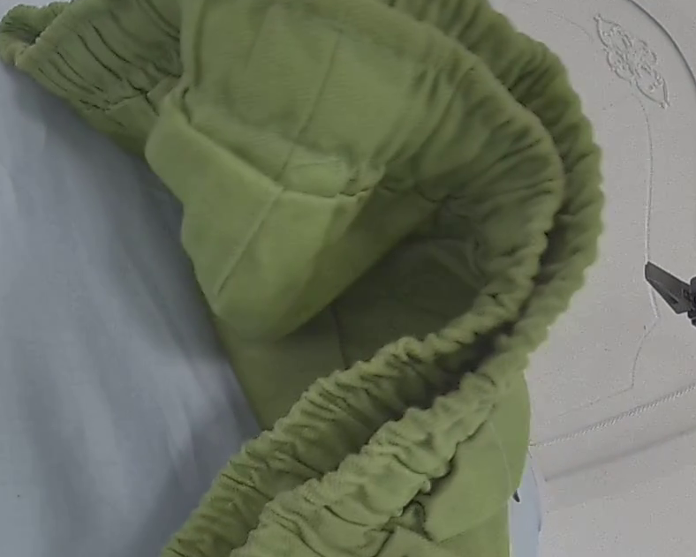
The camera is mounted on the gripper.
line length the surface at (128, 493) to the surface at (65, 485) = 0.019 m
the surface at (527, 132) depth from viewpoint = 0.107 m
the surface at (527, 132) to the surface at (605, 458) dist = 0.947 m
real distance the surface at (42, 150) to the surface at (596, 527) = 0.931 m
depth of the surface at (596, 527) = 0.724 m
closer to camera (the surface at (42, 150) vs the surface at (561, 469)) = the surface at (42, 150)
